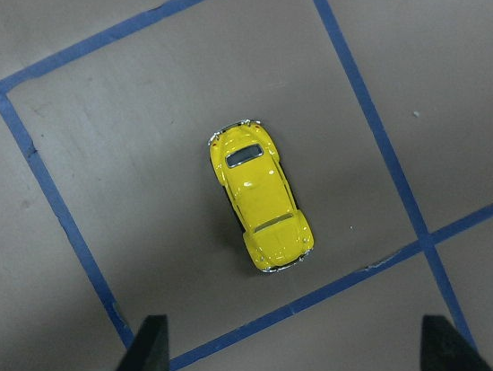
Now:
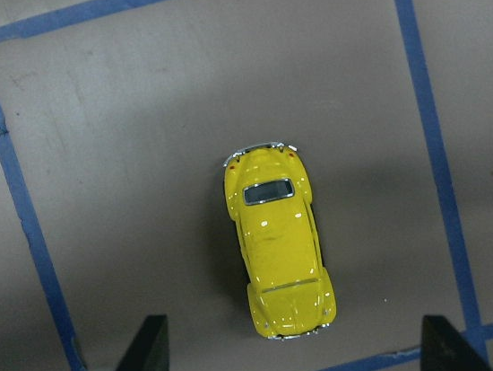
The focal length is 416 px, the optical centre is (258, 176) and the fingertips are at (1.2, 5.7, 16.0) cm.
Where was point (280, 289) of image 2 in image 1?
[266, 227]
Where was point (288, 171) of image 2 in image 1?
[256, 138]
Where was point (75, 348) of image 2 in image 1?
[116, 310]
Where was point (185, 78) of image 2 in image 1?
[166, 85]
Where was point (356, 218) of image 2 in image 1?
[317, 168]
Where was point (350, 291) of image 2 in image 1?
[323, 225]
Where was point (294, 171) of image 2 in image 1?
[261, 138]
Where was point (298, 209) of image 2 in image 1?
[270, 166]
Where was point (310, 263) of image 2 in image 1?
[286, 205]
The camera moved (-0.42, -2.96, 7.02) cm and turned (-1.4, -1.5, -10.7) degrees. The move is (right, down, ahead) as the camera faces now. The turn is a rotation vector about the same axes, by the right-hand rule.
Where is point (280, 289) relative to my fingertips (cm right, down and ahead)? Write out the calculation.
Match in image 1: (266, 227)
Lens distortion: small
With the camera's turn undone = (266, 227) rotated by (1.4, 1.5, 10.7) degrees = (268, 218)
Parallax in y = 218 - 289 = -71 px
Pixels from centre = 218 - 176 = 42 px
Depth = (focal length * move down - pixels from centre * move ahead) / parallax = (416 * (-2.96) - 42 * 7.02) / (-71) = (-1231.36 - 294.84) / (-71) = -1526.2 / (-71) = 21.5 cm
Right of the camera = (x - centre x) * depth / focal length = (280 - 258) * 21.5 / 416 = 1.1 cm
Down from the camera = (y - centre y) * depth / focal length = (289 - 176) * 21.5 / 416 = 5.8 cm
Offset = (right, down, depth) - fingertips = (1.1, 5.8, 21.5) - (1.2, 5.7, 16.0) = (-0.1, 0.1, 5.5) cm
Between the fingers? no
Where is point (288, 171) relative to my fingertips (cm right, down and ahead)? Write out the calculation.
Match in image 1: (256, 138)
Lens distortion: small
With the camera's turn undone = (256, 138) rotated by (1.4, 1.5, 10.7) degrees = (275, 129)
Parallax in y = 129 - 171 = -42 px
Pixels from centre = 129 - 176 = -47 px
Depth = (focal length * move down - pixels from centre * move ahead) / parallax = (416 * (-2.96) - (-47) * 7.02) / (-42) = (-1231.36 - (-329.94)) / (-42) = -901.42 / (-42) = 21.5 cm
Right of the camera = (x - centre x) * depth / focal length = (288 - 258) * 21.5 / 416 = 1.6 cm
Down from the camera = (y - centre y) * depth / focal length = (171 - 176) * 21.5 / 416 = -0.3 cm
Offset = (right, down, depth) - fingertips = (1.6, -0.3, 21.5) - (1.2, 5.7, 16.0) = (0.4, -6.0, 5.5) cm
Between the fingers? no
